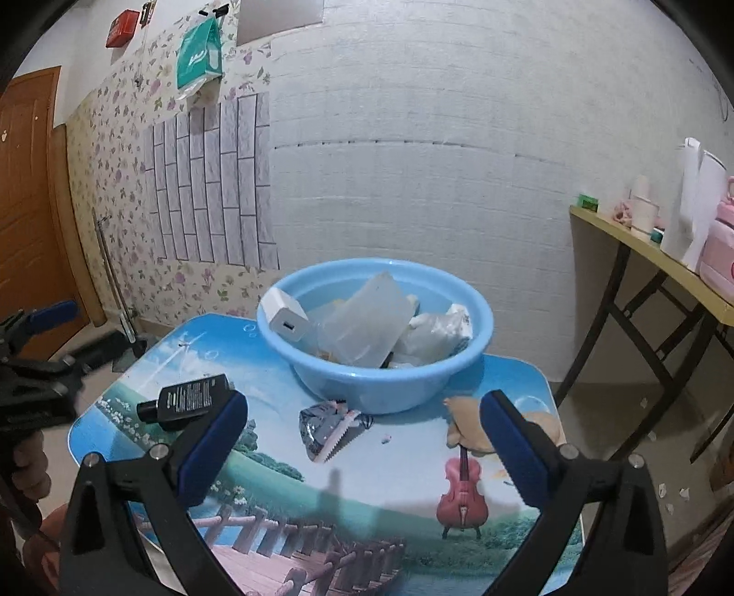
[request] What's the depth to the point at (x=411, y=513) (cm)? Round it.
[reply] 18 cm
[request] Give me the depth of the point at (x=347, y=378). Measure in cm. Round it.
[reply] 20 cm
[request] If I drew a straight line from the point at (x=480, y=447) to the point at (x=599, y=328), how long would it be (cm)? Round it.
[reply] 74 cm
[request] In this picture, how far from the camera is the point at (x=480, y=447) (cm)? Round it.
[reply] 21 cm
